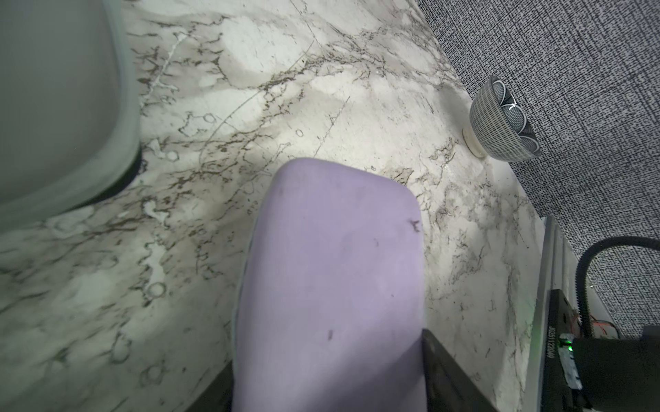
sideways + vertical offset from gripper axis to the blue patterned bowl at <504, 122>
Right 20.3cm, up 5.0cm
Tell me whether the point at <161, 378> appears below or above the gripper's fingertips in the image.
Below
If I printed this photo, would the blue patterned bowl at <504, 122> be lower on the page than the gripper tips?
No
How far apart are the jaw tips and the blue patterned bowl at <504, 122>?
About 31.2cm
